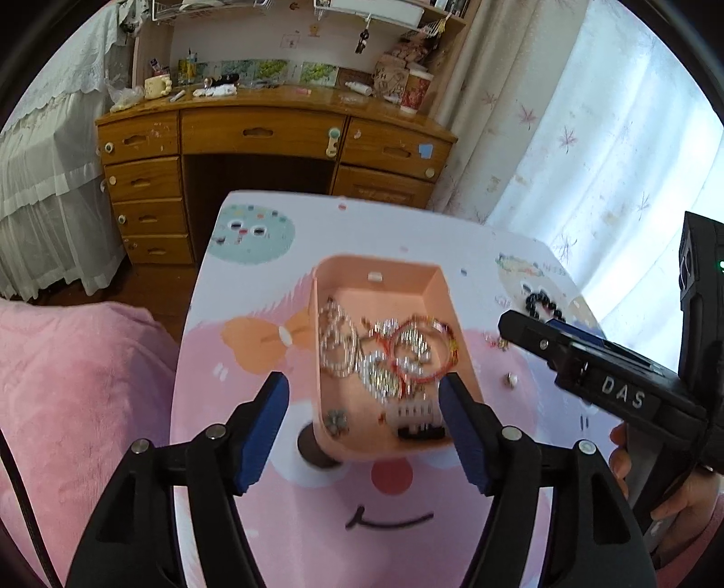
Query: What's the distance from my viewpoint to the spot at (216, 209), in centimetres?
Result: That's 101.0 cm.
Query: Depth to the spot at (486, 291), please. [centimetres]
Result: The depth is 35.4 cm.
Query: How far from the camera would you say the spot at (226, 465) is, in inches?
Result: The depth is 2.5 in.
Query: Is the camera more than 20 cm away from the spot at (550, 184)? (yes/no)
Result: Yes
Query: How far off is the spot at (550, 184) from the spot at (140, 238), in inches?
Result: Approximately 51.7 in.
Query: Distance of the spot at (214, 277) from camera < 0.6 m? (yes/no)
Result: Yes
